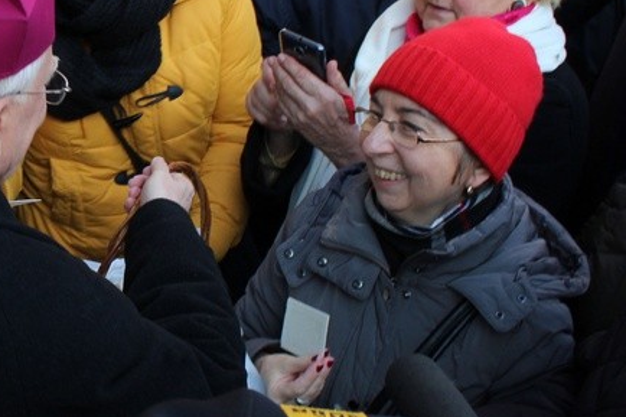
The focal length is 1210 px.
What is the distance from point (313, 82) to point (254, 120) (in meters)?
0.33

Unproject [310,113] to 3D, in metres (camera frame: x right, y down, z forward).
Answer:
(-0.01, -0.24, 3.00)

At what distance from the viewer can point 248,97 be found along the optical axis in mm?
3188

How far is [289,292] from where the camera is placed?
2626 mm

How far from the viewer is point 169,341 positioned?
6.00 feet

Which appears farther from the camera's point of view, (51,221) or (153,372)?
(51,221)

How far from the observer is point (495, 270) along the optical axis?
2475mm

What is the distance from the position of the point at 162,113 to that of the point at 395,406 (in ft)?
6.18

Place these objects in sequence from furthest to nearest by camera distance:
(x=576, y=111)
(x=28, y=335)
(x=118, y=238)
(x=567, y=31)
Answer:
(x=567, y=31) → (x=576, y=111) → (x=118, y=238) → (x=28, y=335)

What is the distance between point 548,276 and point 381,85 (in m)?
0.52

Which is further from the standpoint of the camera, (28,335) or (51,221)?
(51,221)

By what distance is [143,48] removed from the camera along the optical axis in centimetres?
310

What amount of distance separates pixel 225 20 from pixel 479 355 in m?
1.29

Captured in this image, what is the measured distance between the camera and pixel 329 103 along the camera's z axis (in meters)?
2.99

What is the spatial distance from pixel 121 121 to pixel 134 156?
0.10 metres

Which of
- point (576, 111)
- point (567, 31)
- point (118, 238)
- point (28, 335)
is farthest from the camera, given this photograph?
point (567, 31)

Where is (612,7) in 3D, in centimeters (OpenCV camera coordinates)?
(99, -66, 404)

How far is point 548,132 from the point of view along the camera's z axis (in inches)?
116

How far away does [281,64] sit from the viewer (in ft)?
9.85

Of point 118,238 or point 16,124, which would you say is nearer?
point 16,124

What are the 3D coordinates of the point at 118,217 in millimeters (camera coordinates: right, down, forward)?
(-507, 23, 3136)

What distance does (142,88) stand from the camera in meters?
3.11

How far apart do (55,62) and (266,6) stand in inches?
67.2
